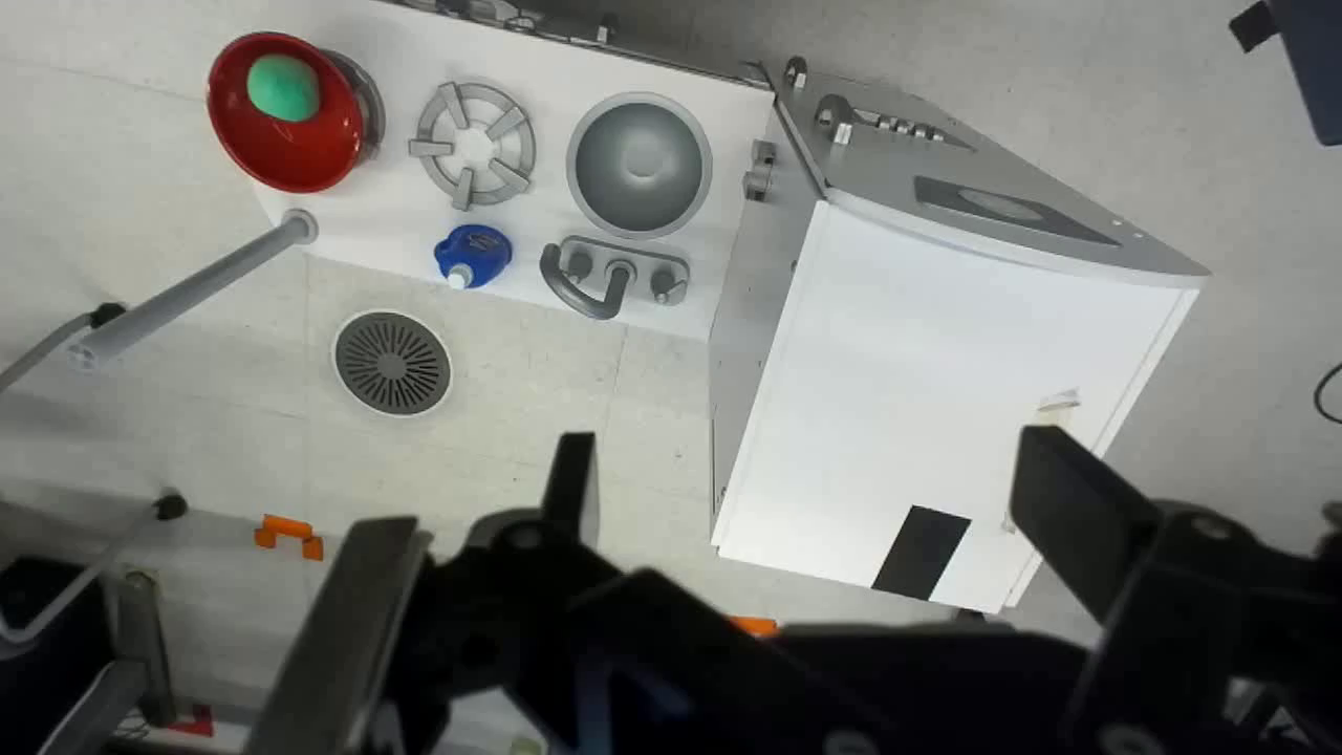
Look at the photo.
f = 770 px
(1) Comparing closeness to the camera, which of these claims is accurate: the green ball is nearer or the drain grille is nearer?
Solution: The green ball is nearer.
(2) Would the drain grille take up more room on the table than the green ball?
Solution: Yes.
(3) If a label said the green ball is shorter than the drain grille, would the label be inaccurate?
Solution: No.
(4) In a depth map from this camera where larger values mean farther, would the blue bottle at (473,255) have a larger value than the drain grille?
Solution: No.
